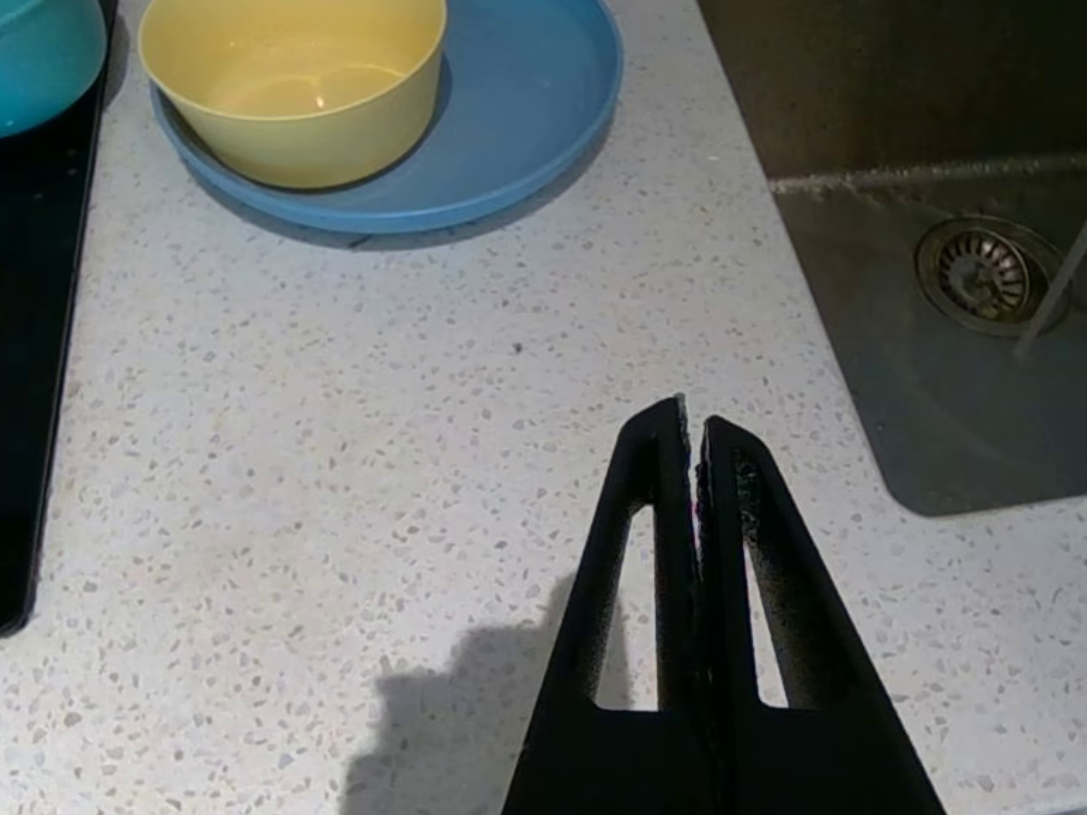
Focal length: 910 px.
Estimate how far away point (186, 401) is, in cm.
32.0
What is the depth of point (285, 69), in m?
0.394
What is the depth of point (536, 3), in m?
0.425
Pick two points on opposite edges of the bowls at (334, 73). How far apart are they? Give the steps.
Physical span ≈ 11.2 cm
Opposite edges: (147, 73), (437, 73)
Apparent span = 437 - 147 = 290 px
